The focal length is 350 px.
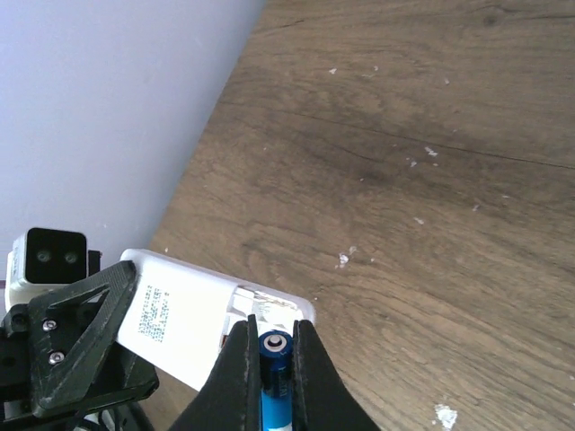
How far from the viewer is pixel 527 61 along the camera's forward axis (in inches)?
12.33

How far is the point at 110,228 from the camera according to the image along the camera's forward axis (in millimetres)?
609

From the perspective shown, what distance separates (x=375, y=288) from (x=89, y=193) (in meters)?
0.476

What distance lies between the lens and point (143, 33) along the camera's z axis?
1.737 ft

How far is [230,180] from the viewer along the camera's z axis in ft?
1.689

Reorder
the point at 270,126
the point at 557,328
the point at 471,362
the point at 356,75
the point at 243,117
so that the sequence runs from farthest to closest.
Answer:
1. the point at 243,117
2. the point at 270,126
3. the point at 356,75
4. the point at 471,362
5. the point at 557,328

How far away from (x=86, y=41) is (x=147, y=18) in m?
0.097

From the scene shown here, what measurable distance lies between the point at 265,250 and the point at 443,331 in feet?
0.726

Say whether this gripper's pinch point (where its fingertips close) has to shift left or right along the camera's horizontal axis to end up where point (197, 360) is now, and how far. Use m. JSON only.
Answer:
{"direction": "left", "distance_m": 0.042}

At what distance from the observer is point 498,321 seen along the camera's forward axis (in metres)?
0.274

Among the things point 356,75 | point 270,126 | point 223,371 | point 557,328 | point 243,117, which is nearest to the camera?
point 223,371

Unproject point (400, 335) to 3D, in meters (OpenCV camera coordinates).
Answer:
(0.104, 0.108, 0.315)

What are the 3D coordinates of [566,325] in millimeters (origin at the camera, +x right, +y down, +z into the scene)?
(202, 79, 249)

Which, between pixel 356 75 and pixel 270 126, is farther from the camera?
pixel 270 126

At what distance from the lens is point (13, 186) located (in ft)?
1.614

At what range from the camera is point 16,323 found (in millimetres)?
203

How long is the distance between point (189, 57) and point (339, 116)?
1.033 feet

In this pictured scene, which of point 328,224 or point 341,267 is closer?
point 341,267

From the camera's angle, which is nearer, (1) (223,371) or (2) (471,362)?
(1) (223,371)

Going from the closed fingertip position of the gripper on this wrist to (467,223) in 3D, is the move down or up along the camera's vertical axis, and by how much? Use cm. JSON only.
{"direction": "up", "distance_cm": 2.8}

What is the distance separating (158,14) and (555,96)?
1.737ft

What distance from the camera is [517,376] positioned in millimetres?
257

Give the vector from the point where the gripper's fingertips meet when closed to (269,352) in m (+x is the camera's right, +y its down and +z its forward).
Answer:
(-0.005, -0.001, -0.011)

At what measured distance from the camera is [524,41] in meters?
0.319

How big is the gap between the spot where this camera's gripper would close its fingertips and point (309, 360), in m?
0.027

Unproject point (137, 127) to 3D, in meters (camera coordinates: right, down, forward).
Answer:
(-0.244, -0.145, 0.576)

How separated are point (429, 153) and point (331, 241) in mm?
134
